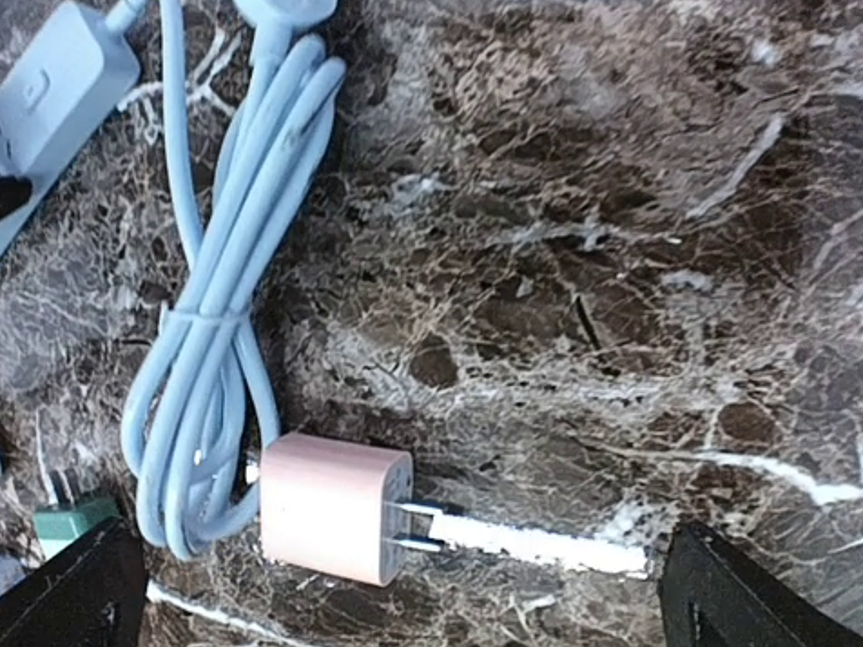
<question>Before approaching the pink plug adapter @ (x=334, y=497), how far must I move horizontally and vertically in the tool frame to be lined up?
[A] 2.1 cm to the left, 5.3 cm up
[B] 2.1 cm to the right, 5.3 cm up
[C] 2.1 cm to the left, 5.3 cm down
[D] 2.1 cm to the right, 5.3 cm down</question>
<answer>[C] 2.1 cm to the left, 5.3 cm down</answer>
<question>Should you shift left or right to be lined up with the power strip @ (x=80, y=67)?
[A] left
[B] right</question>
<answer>[A] left</answer>
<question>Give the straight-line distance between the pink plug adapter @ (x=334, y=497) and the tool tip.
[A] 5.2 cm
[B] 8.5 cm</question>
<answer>[B] 8.5 cm</answer>
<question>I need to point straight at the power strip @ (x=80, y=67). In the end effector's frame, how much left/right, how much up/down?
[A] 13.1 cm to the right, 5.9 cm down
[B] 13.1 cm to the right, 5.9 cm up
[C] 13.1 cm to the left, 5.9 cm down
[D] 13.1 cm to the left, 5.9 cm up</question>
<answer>[D] 13.1 cm to the left, 5.9 cm up</answer>
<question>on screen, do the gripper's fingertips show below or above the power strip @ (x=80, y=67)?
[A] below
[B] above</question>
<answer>[A] below</answer>
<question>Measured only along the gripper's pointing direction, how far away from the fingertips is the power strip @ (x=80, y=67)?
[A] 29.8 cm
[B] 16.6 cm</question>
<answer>[B] 16.6 cm</answer>
